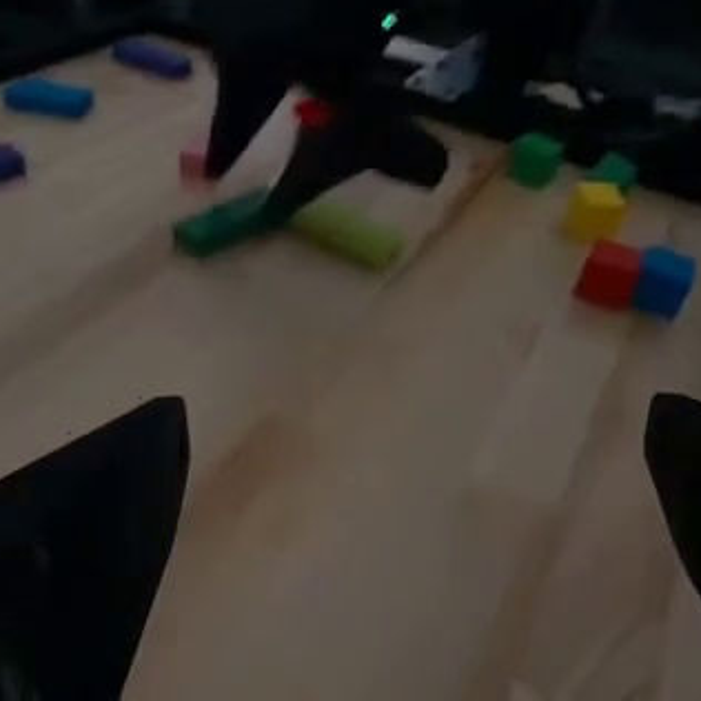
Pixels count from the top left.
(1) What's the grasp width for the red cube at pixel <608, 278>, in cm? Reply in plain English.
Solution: Edge to edge, the red cube at pixel <608, 278> spans 3.2 cm.
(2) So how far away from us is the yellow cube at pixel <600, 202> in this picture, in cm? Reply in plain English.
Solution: The z-distance from the camera to the yellow cube at pixel <600, 202> is 48.7 cm.
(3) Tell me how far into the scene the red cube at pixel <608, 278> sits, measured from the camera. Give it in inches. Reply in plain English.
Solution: The estimated depth of the red cube at pixel <608, 278> from the camera is 17.1 in.
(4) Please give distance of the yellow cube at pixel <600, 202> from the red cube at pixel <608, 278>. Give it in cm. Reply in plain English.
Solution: The distance separating the yellow cube at pixel <600, 202> and the red cube at pixel <608, 278> is roughly 7.5 cm.
